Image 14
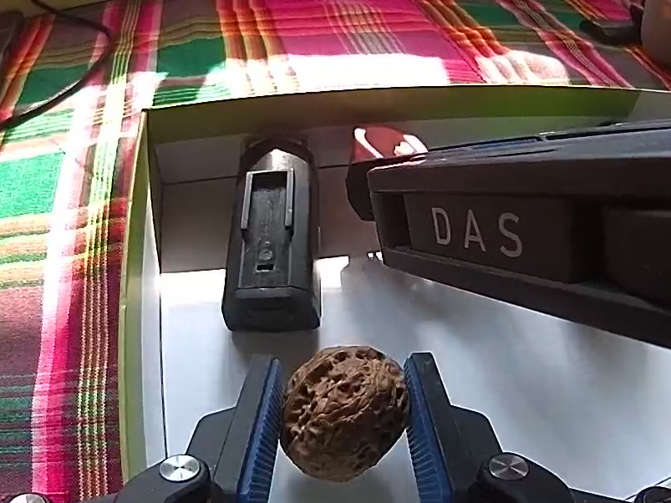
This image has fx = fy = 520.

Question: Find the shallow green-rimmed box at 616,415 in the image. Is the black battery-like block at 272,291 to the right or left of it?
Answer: left

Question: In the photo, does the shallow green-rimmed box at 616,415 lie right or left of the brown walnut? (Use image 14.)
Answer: right

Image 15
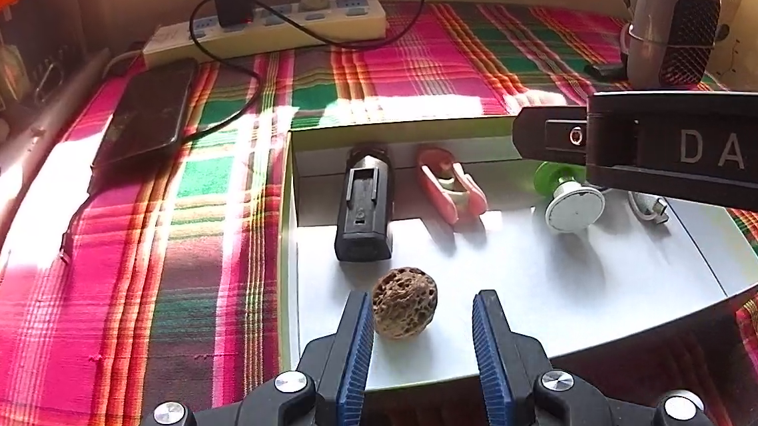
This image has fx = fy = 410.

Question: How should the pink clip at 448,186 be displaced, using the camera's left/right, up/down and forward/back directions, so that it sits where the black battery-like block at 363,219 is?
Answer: left by 4.3 centimetres; down by 1.6 centimetres; back by 3.1 centimetres

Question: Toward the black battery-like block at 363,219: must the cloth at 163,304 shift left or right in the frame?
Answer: right

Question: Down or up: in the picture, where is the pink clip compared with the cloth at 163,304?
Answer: up

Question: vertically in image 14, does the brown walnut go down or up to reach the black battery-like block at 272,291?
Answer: up

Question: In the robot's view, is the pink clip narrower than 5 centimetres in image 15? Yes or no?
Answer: yes

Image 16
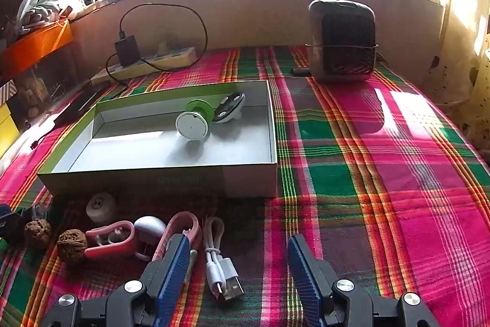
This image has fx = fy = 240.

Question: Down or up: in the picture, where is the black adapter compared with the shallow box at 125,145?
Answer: up

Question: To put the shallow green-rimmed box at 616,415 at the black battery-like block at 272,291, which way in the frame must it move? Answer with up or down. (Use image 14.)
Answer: up

